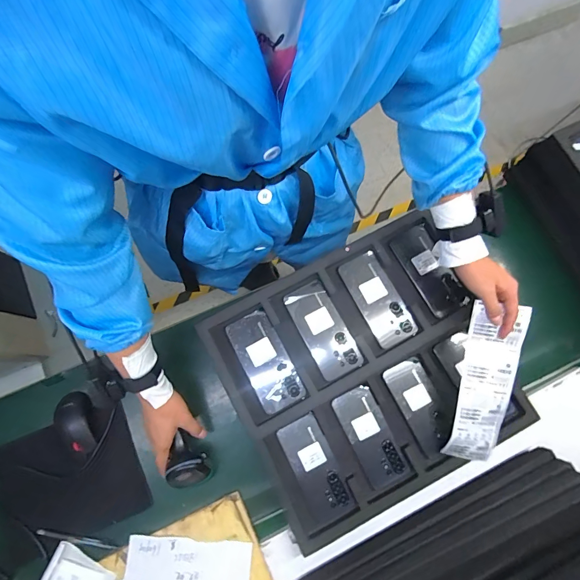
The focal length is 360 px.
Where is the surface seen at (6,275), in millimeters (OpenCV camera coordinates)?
(-614, -32, 769)

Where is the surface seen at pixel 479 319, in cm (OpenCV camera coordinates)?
(31.1, 4.9, 58.3)

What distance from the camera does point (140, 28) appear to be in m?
0.212

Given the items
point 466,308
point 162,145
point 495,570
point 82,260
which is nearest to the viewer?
point 162,145

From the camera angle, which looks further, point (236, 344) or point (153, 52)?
point (236, 344)

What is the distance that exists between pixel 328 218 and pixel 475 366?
36.2cm

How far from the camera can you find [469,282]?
0.571 metres

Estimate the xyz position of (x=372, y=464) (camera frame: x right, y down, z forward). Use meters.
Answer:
(0.146, 0.309, 0.629)

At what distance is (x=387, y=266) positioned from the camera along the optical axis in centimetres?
65.6

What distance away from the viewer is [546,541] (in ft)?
1.509

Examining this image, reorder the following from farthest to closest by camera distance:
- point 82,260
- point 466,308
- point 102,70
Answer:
point 466,308
point 82,260
point 102,70

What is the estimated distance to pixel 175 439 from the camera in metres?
0.600

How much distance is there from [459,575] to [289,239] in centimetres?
52.7

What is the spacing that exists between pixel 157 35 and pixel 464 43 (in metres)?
0.313

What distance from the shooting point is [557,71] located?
1841 millimetres

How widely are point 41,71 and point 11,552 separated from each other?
78.1 cm

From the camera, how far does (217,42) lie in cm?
23.1

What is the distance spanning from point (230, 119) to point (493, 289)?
1.484 feet

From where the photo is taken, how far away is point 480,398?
1.936 feet

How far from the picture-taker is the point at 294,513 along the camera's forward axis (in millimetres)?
618

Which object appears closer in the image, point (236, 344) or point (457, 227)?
point (457, 227)

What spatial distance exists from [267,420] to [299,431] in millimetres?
94
